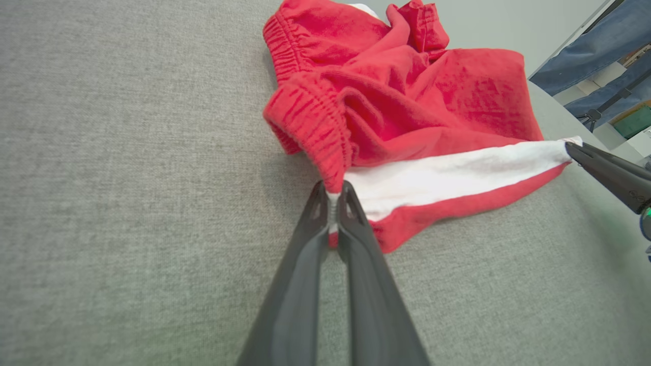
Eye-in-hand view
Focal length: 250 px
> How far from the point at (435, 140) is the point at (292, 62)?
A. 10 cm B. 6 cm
A
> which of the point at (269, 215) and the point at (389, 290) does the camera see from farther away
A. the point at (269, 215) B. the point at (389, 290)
A
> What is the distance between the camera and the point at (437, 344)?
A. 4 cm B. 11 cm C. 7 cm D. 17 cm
B
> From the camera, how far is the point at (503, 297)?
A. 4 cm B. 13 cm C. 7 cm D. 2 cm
B
